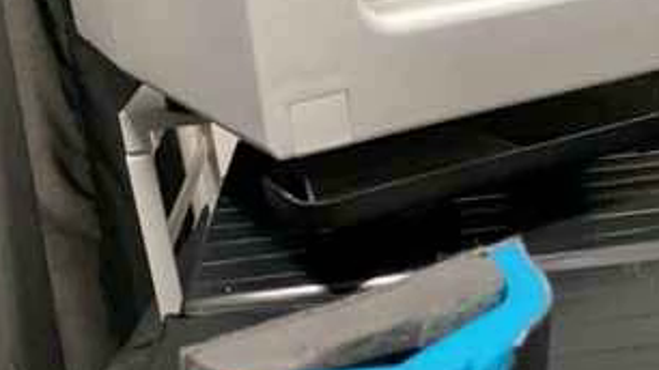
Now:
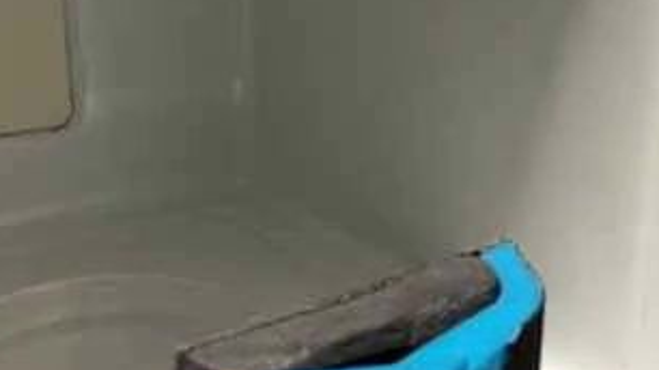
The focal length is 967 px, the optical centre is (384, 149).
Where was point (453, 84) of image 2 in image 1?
out of view
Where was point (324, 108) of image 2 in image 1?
out of view
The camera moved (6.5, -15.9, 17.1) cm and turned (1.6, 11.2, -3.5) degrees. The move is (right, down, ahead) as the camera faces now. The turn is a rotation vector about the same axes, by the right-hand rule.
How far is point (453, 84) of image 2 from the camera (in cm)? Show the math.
Same point in image 1: out of view, so can't triangulate
Estimated depth ≈ 35.4 cm
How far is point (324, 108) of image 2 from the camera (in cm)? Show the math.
Same point in image 1: out of view, so can't triangulate
Estimated depth ≈ 43.6 cm
